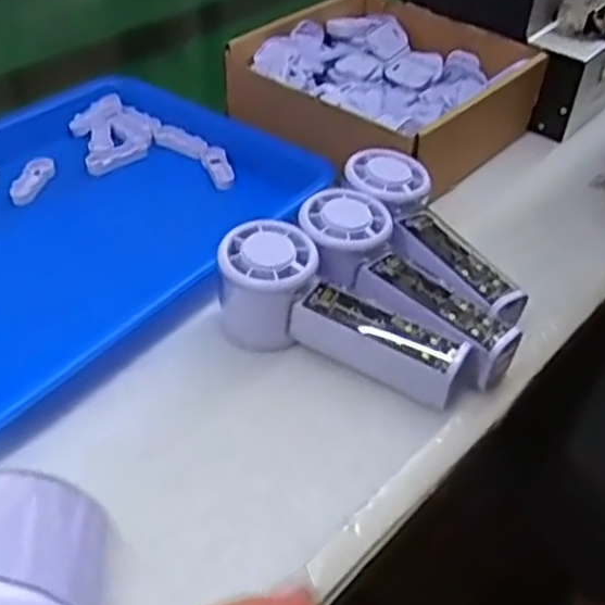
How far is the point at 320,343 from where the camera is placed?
44.7 cm

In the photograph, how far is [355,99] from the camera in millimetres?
614

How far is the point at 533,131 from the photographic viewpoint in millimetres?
674

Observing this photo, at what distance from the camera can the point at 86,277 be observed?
1.667 feet

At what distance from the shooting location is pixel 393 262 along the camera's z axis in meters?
0.463

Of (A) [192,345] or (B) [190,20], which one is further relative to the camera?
(B) [190,20]

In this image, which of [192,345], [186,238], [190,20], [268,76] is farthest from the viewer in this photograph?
[190,20]

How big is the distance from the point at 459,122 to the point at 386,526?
32.8 cm

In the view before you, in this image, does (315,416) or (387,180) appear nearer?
(315,416)

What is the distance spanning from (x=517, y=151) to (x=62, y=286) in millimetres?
406

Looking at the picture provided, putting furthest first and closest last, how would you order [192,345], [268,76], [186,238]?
[268,76] → [186,238] → [192,345]

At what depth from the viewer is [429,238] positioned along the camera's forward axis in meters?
0.492

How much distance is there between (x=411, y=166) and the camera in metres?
0.520

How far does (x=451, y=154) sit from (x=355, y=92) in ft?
0.321

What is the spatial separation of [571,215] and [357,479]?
0.330m

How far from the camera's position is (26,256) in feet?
1.735

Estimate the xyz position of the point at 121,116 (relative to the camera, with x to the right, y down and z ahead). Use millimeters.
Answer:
(-153, -157, 645)

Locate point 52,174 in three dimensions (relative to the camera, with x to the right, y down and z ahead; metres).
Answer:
(-0.191, -0.098, 0.585)

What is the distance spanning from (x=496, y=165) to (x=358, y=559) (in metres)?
0.407

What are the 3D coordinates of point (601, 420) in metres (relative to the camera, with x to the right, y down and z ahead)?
(0.229, 0.091, 0.583)

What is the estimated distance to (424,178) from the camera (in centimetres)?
51.5

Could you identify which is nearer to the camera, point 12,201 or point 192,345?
point 192,345

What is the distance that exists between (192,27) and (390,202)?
0.796m
